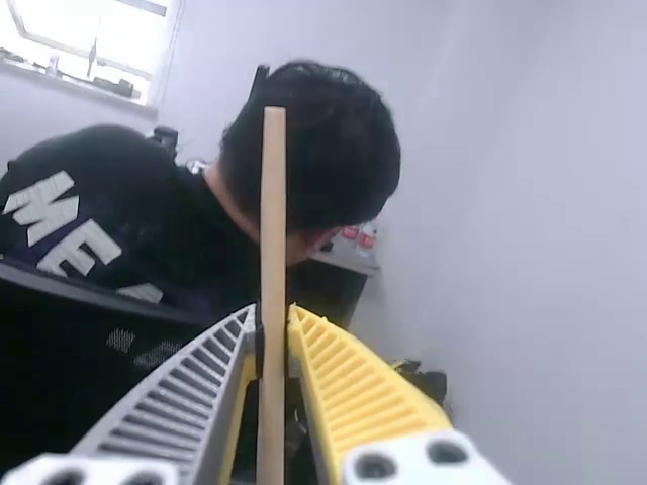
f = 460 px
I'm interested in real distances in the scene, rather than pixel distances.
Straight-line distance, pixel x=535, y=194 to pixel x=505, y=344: 37.1 cm.
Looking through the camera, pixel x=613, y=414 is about 80.3 cm away.
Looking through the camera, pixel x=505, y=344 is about 110.5 cm away.
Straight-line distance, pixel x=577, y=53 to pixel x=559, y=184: 33.2 cm.
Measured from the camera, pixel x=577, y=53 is 110.9 cm away.
